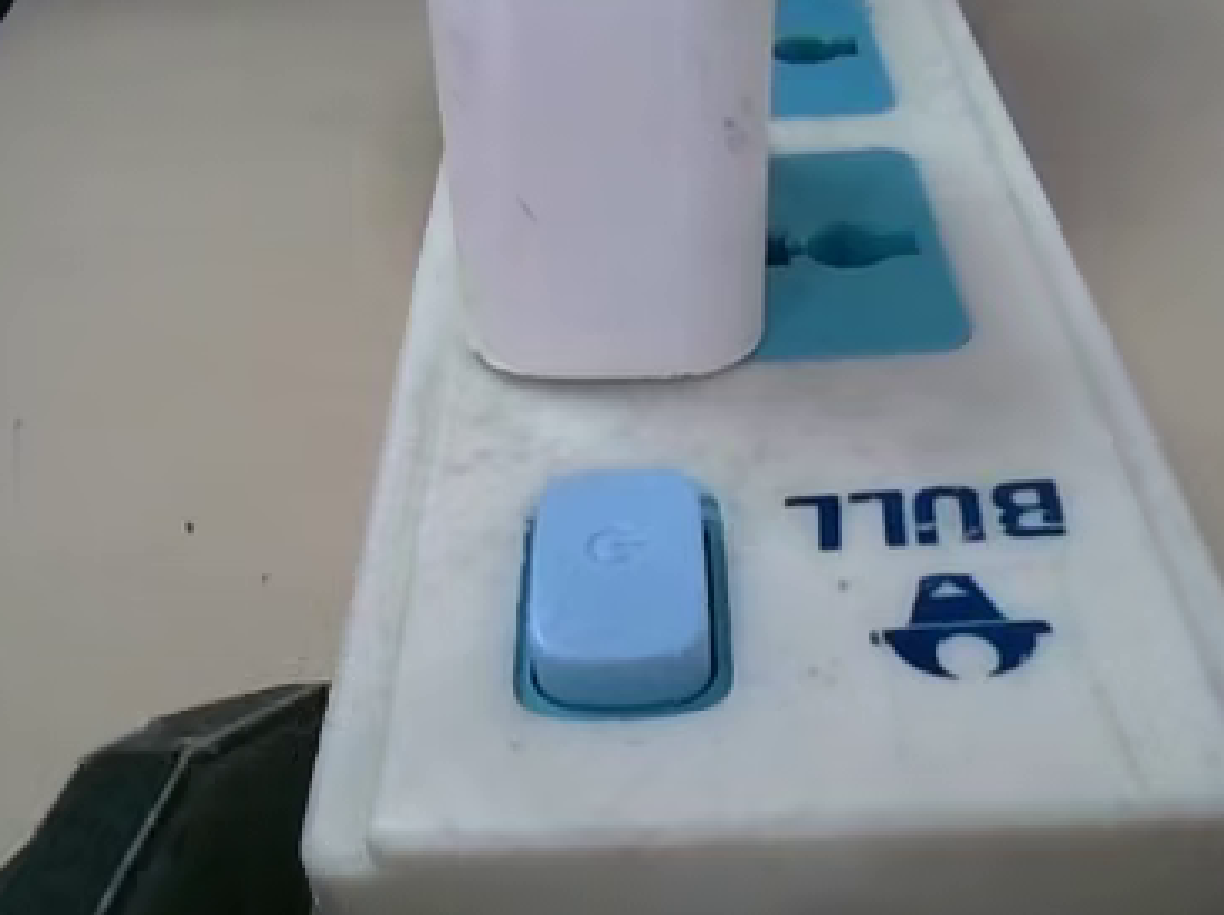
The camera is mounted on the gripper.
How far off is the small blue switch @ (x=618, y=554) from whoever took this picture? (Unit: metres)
Looks like 0.082 m.
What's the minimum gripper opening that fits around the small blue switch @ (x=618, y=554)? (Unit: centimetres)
Probably around 1.1 cm.
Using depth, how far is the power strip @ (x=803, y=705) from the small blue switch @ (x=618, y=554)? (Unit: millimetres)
I'd say 15 mm.
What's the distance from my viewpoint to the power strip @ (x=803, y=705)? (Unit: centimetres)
It's about 7.7 cm away.
